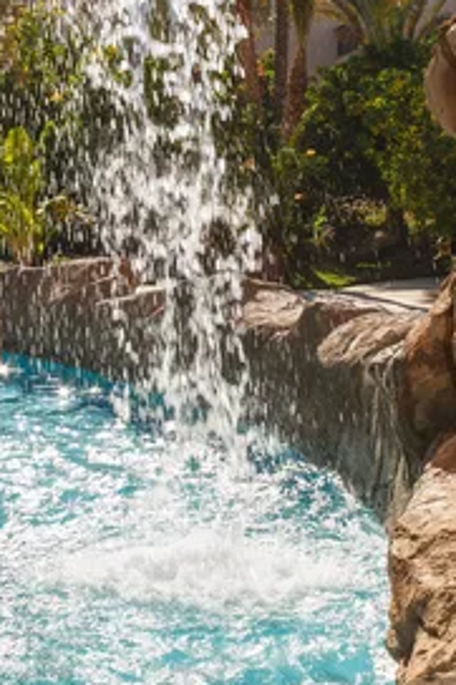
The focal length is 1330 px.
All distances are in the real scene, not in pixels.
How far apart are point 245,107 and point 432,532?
17.5 m

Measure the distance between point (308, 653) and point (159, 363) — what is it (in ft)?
23.2

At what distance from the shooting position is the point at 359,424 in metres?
9.23

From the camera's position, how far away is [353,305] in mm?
10851

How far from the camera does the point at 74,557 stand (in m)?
7.46

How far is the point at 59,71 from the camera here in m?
20.4

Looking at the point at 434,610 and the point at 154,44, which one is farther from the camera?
the point at 154,44

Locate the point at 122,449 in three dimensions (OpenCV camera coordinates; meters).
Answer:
(-0.83, 0.84, 10.50)

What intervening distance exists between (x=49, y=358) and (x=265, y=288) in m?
2.72

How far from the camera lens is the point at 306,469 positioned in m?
9.82

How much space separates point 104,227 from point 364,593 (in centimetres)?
1308

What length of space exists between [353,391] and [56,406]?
3.78 metres

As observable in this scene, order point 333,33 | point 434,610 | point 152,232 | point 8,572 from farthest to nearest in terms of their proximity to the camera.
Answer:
point 333,33 > point 152,232 > point 8,572 > point 434,610

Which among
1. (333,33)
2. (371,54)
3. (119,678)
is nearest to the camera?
(119,678)

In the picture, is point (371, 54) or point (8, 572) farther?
point (371, 54)

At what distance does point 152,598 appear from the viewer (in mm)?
6785

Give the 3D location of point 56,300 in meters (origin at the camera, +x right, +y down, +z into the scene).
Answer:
(-1.83, -0.45, 14.22)

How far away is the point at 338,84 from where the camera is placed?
22.8m

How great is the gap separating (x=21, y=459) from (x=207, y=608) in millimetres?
3729

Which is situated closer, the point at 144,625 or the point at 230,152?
the point at 144,625

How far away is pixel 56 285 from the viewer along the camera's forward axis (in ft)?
47.4

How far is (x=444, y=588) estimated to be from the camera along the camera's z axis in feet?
9.93

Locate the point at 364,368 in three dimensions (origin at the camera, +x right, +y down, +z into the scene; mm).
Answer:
(938, 181, 9171)
